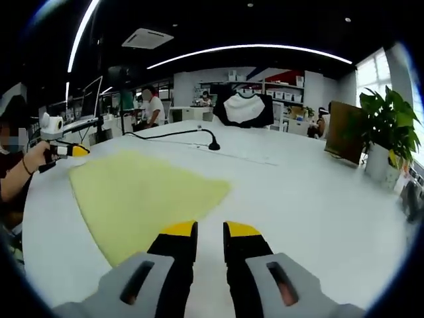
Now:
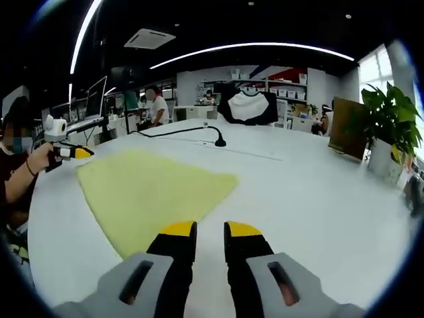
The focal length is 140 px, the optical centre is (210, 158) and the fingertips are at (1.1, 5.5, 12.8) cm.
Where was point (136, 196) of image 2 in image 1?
[128, 200]
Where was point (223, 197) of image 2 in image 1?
[216, 203]
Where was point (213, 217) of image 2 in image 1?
[207, 222]
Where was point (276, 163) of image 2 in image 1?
[271, 167]
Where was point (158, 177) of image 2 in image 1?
[151, 182]
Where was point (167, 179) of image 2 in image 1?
[160, 184]
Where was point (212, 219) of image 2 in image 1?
[208, 222]
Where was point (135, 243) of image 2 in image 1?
[126, 249]
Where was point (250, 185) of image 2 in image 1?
[244, 191]
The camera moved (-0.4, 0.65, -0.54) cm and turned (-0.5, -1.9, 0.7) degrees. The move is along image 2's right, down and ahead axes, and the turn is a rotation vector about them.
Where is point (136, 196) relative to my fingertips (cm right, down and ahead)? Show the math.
Same point in image 1: (128, 200)
Lens distortion: too large to triangulate
Estimated depth ≈ 20.7 cm
Right of the camera ≈ -12.7 cm
Down from the camera ≈ 6.5 cm
Offset = (right, down, depth) - fingertips = (-12.7, 6.5, 20.7) - (1.1, 5.5, 12.8) = (-13.8, 1.0, 7.9) cm
If I closed now, would that point be between the fingertips? no
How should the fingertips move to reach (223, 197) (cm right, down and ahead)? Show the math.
Same point in image 1: (216, 203)
Lens distortion: small
Without the rotation = (216, 203) rotated by (0.5, 1.9, -0.7) degrees = (221, 202)
Shift in y = 202 - 197 = 5 px, too small to triangulate
Estimated depth ≈ 21.4 cm
Right of the camera ≈ 2.0 cm
Down from the camera ≈ 6.2 cm
Offset = (right, down, depth) - fingertips = (2.0, 6.2, 21.4) - (1.1, 5.5, 12.8) = (0.9, 0.7, 8.6) cm
If I closed now, would that point be between the fingertips? no
